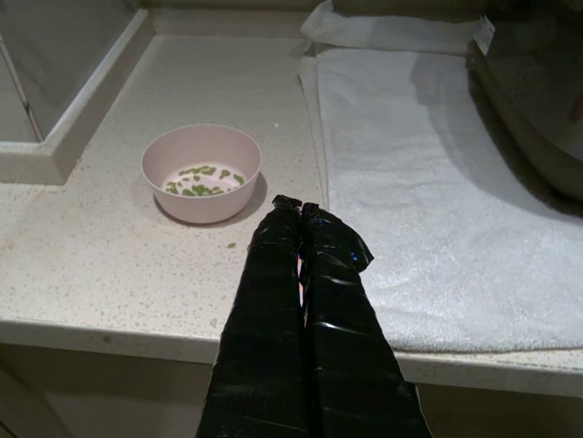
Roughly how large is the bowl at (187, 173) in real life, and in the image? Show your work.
Real span ≈ 11.6 cm
Edges: (143, 173), (258, 173)
Apparent span = 258 − 143 = 115 px
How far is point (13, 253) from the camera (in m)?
0.43
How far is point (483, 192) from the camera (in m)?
0.46
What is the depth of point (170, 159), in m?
0.49
